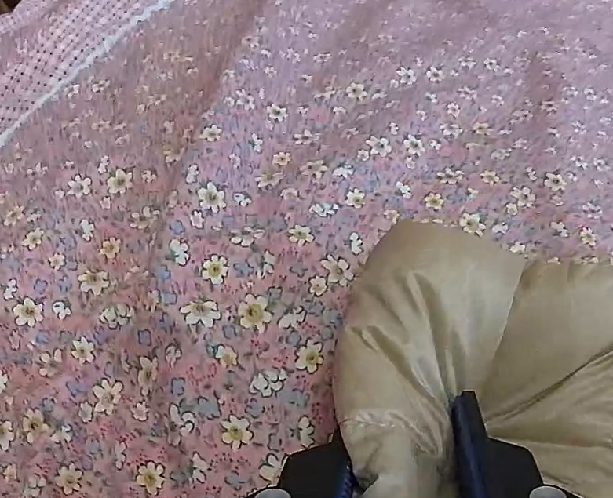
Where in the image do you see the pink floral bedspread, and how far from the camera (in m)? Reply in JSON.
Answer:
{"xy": [160, 233], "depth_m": 0.162}

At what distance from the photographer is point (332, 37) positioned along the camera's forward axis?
0.27m

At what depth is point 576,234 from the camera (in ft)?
0.58

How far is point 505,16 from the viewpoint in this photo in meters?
0.33

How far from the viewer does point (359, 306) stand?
0.404ft

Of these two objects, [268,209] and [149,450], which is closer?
[149,450]

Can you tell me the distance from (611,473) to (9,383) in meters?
0.18

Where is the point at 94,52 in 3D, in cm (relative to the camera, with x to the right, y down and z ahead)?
(-14.1, -12.6, 26.8)

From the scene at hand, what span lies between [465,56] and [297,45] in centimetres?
10.3

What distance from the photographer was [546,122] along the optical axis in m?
0.23

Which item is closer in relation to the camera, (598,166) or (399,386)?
(399,386)

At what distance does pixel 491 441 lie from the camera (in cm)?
8.9

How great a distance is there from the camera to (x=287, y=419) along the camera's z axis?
126mm

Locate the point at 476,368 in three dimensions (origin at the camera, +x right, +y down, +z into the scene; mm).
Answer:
(43, 31, 115)

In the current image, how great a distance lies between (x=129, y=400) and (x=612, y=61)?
0.38 metres

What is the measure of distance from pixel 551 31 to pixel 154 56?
29.1 cm

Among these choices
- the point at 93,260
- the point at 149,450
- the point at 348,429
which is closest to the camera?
the point at 348,429

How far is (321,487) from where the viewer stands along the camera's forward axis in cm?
8.2
